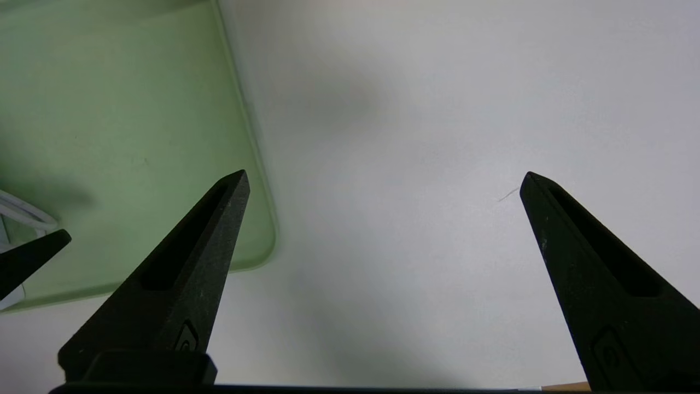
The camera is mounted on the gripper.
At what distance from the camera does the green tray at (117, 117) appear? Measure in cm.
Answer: The depth is 32 cm.
